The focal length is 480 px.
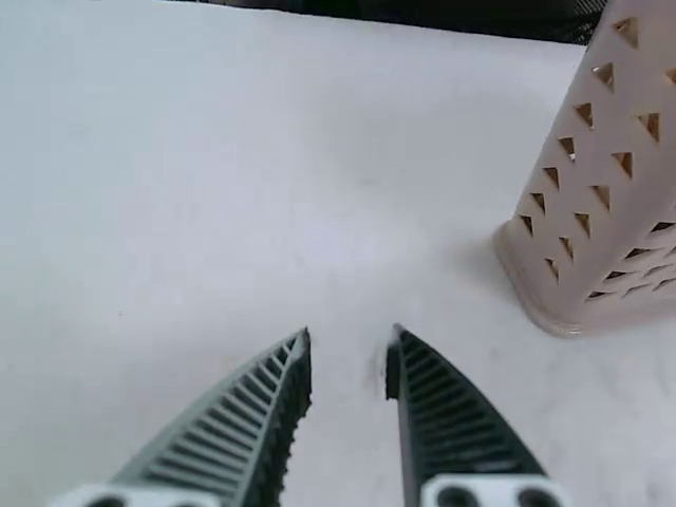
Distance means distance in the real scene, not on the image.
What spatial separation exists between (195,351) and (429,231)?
0.133 meters

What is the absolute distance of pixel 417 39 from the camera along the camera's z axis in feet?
1.216

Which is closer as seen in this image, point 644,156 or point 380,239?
point 644,156

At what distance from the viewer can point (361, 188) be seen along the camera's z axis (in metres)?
0.276

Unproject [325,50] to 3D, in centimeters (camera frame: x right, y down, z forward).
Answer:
(-1.0, -15.2, 35.9)

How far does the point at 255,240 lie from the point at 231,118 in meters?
0.101

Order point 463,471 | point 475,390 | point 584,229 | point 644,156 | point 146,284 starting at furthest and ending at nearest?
point 146,284 → point 584,229 → point 644,156 → point 475,390 → point 463,471

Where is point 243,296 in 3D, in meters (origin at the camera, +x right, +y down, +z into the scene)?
(-0.046, 0.021, 0.232)

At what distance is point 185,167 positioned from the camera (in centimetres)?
28.3

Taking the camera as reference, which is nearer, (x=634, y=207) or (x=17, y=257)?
(x=634, y=207)

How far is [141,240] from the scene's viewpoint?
25.1 centimetres

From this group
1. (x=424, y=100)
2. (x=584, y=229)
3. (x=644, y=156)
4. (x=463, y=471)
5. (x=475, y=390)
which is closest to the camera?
(x=463, y=471)

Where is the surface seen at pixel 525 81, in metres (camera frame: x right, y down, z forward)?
(0.132, -0.122, 0.340)

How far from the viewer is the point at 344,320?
226 mm

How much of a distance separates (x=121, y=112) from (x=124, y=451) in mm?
216

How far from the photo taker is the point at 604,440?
0.196 meters

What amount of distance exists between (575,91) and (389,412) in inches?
5.81

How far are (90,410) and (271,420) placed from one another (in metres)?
0.139

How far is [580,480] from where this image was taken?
187mm

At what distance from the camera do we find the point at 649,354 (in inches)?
8.60

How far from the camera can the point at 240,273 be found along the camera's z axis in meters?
0.240

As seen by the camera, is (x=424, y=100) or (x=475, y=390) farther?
(x=424, y=100)

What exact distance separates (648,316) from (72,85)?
0.374m
